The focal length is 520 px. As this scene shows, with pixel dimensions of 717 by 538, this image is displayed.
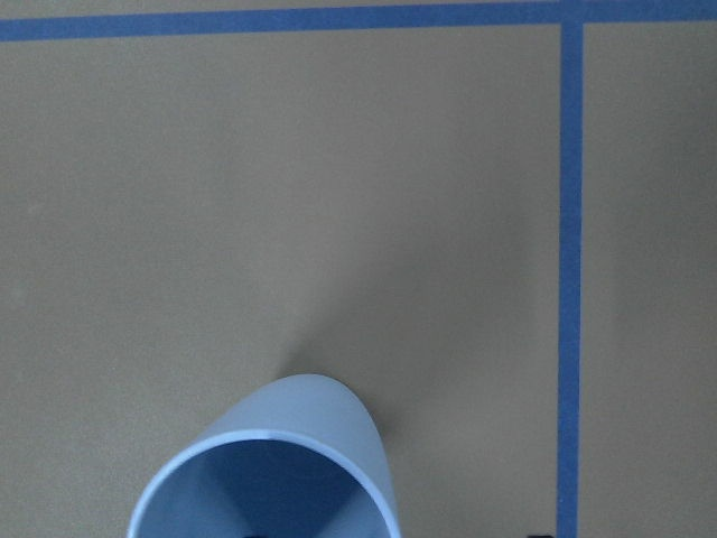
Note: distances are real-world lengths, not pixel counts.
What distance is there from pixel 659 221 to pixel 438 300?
0.107 metres

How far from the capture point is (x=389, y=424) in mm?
249

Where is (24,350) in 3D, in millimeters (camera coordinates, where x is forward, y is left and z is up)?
(252, 163, -38)

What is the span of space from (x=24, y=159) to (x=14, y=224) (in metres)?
0.031

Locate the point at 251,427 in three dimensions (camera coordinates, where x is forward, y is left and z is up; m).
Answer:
(0.148, 0.031, -0.044)

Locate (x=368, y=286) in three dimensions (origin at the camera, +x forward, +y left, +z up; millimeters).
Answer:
(244, -4, -7)

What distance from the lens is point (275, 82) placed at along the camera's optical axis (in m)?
0.239

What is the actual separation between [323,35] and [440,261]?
11.6cm

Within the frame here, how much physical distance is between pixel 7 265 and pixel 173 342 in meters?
0.088

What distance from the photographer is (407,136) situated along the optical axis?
0.239 m

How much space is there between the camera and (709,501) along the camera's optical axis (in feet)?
0.807

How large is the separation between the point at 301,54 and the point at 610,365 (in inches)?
7.97

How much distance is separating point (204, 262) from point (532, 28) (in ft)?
0.604

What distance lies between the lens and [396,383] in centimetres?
24.7

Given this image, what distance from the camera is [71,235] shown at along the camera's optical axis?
247mm

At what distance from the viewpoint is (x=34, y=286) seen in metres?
0.250

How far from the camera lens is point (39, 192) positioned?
246 millimetres

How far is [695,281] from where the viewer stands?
0.784ft
